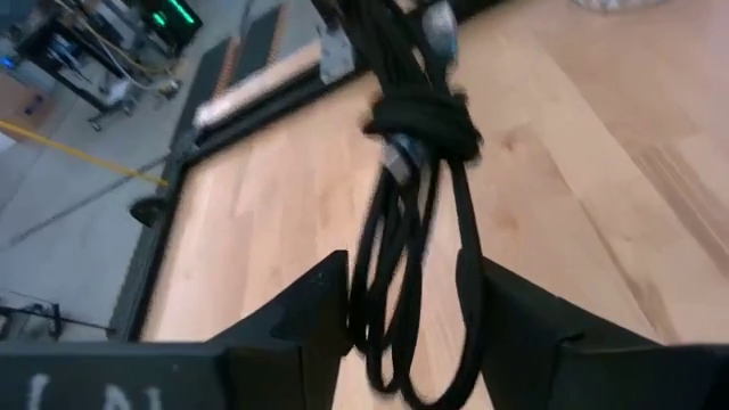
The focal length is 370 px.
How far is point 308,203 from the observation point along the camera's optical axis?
0.438m

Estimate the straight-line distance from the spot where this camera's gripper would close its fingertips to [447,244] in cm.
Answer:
22.0

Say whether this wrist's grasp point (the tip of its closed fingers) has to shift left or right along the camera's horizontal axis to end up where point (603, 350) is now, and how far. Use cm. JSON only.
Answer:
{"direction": "right", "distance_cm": 2.5}

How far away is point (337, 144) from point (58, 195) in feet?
14.228

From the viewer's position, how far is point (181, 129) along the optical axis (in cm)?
302.1

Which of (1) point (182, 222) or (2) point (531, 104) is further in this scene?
(1) point (182, 222)

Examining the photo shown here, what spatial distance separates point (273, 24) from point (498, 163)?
347.3cm

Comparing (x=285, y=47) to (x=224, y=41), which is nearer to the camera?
(x=285, y=47)

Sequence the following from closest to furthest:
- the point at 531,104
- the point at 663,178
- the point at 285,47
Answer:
the point at 663,178 → the point at 531,104 → the point at 285,47

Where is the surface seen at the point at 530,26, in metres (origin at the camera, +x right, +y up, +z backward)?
(0.186, 0.207, -0.418)

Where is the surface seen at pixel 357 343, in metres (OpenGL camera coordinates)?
(-0.003, -0.038, -0.104)

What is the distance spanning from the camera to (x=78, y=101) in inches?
193.55

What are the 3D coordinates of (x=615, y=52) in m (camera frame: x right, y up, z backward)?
(0.232, 0.146, -0.342)

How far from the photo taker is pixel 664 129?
282mm

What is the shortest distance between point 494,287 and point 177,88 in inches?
165.81

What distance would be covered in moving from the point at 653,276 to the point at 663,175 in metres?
0.079

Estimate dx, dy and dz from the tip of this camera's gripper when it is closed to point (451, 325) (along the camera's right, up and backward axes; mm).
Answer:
(54, -70, -172)

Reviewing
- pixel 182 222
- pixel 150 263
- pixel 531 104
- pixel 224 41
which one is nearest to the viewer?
pixel 531 104

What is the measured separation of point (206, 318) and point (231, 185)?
0.666 feet

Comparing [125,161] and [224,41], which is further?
[224,41]

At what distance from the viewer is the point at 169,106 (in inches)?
135.92

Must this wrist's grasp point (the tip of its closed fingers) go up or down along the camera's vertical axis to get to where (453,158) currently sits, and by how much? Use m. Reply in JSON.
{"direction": "up", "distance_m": 0.033}

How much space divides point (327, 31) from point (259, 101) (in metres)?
0.159

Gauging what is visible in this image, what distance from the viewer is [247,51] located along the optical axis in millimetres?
3206

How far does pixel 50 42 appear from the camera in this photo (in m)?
3.610

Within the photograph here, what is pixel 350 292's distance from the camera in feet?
0.331

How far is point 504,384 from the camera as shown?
7.8cm
